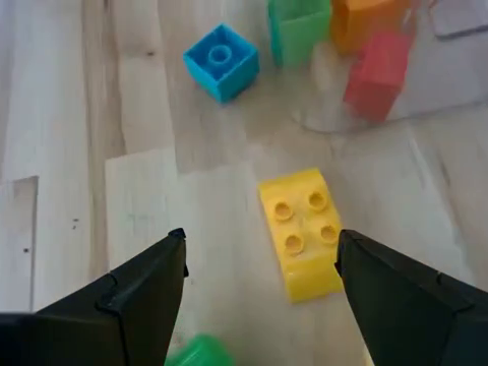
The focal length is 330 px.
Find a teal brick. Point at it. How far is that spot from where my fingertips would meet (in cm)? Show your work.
Where the fingertips would meet: at (265, 243), depth ~ 11.0 cm
Teal brick: at (298, 16), depth ~ 16.7 cm
Ahead = object depth - fingertip depth = 16.7 - 11.0 = 5.7 cm
Right of the fingertips ~ 2.2 cm
Down from the fingertips ~ -10.5 cm
Straight-line distance = sqrt(ahead**2 + right**2 + down**2) = sqrt(5.7**2 + 2.2**2 + (-10.5)**2) = 12.1 cm
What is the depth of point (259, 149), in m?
0.188
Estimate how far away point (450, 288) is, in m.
0.067
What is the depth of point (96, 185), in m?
0.194
